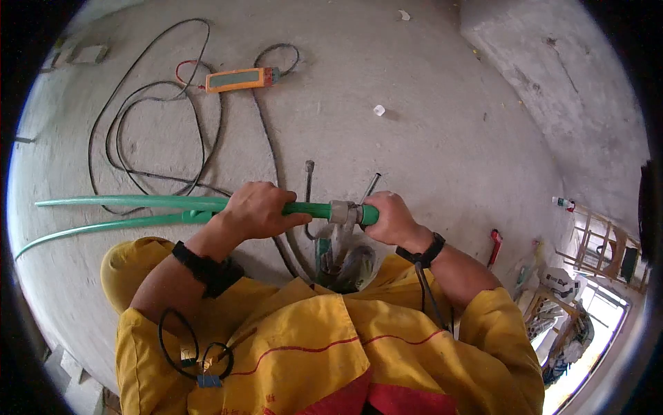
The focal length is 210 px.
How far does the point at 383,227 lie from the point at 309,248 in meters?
0.294

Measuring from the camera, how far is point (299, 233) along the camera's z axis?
582mm

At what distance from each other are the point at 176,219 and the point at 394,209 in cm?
55.6

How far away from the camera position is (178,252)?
247 millimetres

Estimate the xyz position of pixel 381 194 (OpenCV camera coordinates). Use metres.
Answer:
(0.089, -0.035, 0.369)

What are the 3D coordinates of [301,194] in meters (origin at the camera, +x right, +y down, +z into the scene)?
(-0.079, -0.052, 0.561)

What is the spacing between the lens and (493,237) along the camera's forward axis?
0.763m

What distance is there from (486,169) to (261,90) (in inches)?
34.14

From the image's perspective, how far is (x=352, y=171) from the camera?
0.578m

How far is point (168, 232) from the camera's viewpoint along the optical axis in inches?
19.19

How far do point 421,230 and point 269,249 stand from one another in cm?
41.0

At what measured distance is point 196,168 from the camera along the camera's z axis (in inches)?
18.76

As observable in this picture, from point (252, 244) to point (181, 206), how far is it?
231mm

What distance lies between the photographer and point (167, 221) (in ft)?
1.560

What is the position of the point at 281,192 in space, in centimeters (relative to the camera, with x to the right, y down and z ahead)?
(-7.7, -3.4, 32.2)

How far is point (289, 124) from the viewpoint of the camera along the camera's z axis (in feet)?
1.688

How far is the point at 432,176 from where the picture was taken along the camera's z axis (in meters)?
0.646
